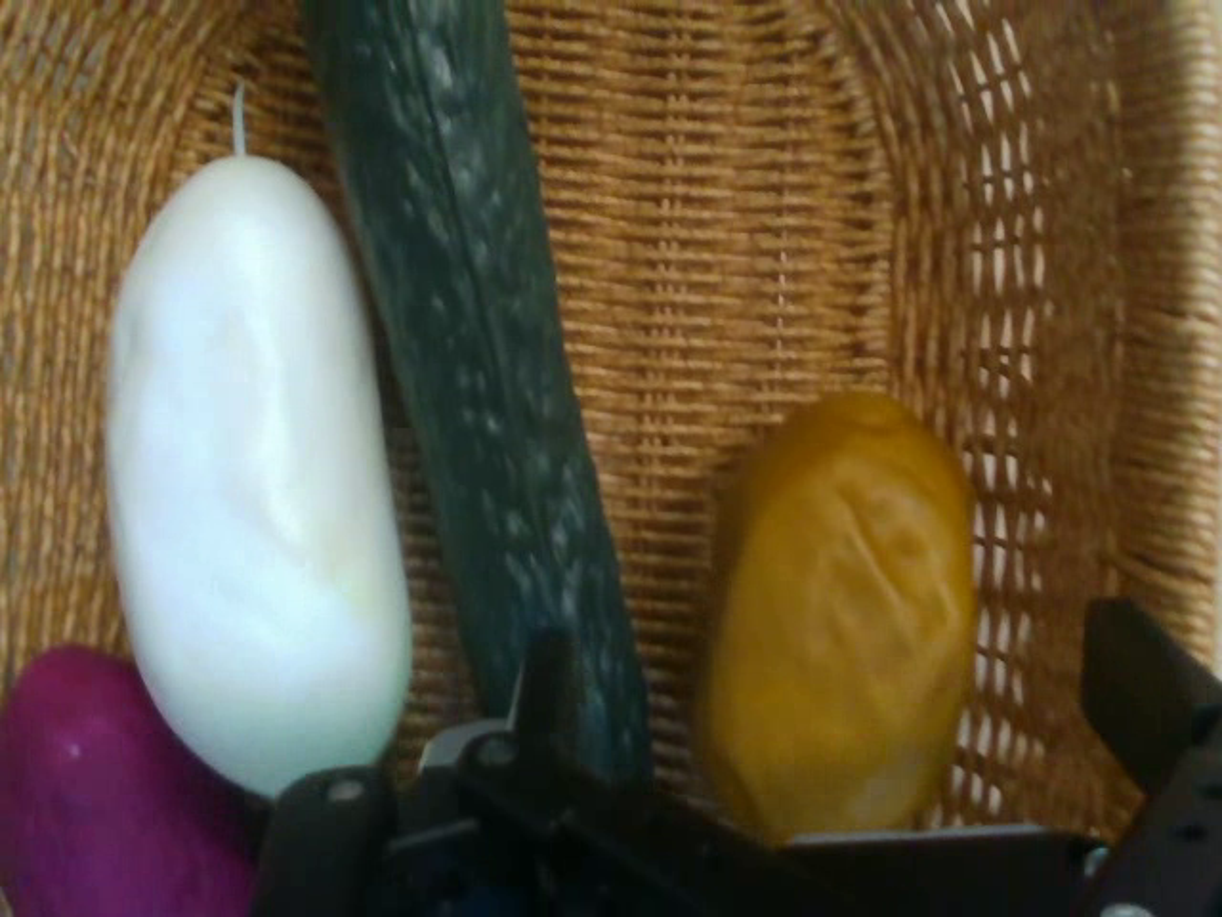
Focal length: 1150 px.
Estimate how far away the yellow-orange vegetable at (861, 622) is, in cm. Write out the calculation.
Real span ≈ 5.1 cm
Edges: (715, 605), (977, 637)
Span in the image = √((977 − 715)² + (637 − 605)²) = 264 px
Distance from the camera = focal length × real span / span in the image = 1150 × 5.1 / 264 = 22.2 cm
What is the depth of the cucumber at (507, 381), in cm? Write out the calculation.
Real span ≈ 3.4 cm
Edges: (405, 403), (568, 369)
Span in the image = √((568 − 405)² + (403 − 369)²) = 167 px
Distance from the camera = focal length × real span / span in the image = 1150 × 3.4 / 167 = 23.4 cm
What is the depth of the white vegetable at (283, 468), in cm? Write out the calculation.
Real span ≈ 5.3 cm
Edges: (107, 494), (387, 453)
Span in the image = √((387 − 107)² + (494 − 453)²) = 283 px
Distance from the camera = focal length × real span / span in the image = 1150 × 5.3 / 283 = 21.5 cm
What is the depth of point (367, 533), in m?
0.231
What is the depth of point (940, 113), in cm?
26.4
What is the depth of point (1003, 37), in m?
0.247
